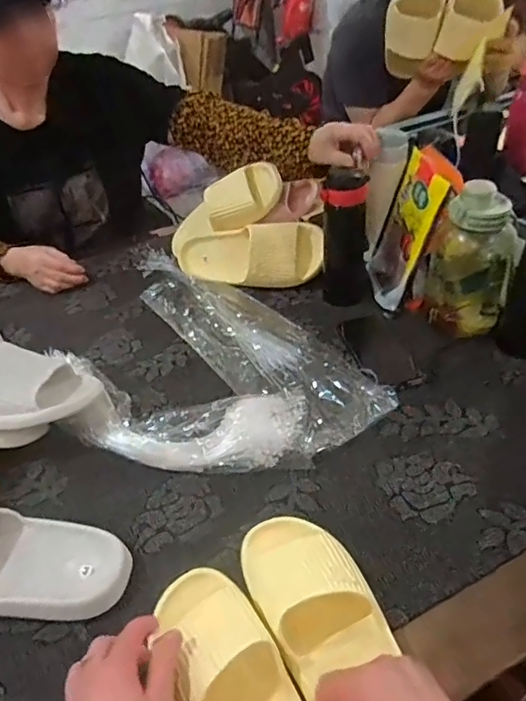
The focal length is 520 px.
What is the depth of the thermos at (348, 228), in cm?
82.1
